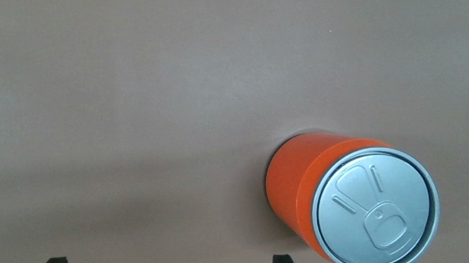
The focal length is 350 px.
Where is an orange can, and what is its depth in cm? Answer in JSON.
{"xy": [355, 196], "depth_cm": 42.7}
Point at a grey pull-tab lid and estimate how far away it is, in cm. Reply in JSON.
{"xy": [375, 202], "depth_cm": 42.7}
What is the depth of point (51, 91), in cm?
59.9
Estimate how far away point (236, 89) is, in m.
0.611
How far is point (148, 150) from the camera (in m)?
0.614
